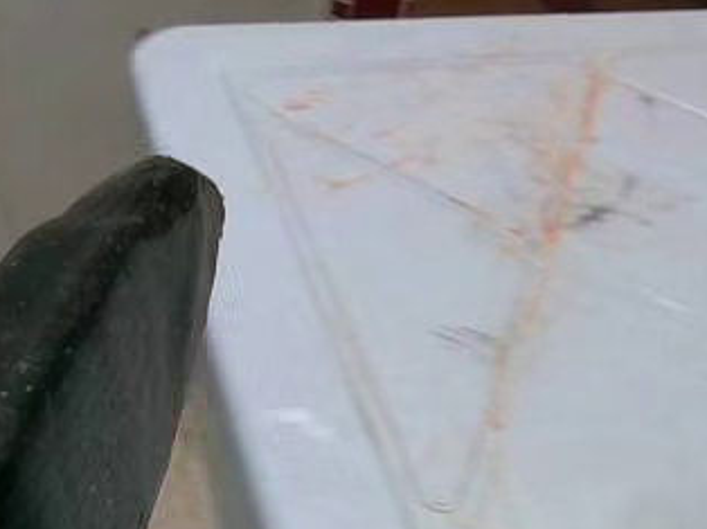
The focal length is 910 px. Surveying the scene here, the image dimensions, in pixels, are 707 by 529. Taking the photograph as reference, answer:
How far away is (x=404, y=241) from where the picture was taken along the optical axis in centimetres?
25.0

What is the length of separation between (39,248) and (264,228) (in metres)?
0.170

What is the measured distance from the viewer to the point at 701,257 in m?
0.266

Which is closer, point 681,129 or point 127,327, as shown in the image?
point 127,327

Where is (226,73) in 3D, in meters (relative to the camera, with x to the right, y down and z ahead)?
(-0.041, -0.063, 0.292)

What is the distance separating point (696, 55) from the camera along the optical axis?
13.82 inches

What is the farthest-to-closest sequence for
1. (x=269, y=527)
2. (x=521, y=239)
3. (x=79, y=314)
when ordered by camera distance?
(x=521, y=239) > (x=269, y=527) > (x=79, y=314)

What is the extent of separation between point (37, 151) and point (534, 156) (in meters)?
0.606

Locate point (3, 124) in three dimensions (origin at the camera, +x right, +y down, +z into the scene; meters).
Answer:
(-0.290, -0.118, 0.764)

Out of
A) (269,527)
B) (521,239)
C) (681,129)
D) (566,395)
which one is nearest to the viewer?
(269,527)

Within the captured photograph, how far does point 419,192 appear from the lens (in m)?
0.266

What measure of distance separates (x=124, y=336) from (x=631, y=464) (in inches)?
6.44

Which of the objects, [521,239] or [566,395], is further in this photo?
[521,239]

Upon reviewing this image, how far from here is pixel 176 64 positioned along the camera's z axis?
292 millimetres

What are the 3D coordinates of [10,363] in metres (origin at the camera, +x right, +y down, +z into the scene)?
(-0.023, 0.006, 0.064)

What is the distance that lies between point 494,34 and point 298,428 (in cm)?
19.1

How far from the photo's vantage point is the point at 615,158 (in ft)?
0.961

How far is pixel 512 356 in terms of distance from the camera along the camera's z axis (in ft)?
0.747

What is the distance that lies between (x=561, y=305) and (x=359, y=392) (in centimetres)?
6.5

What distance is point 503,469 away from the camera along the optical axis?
0.205m

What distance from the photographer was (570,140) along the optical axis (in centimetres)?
29.6

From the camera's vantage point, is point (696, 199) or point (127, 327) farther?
point (696, 199)
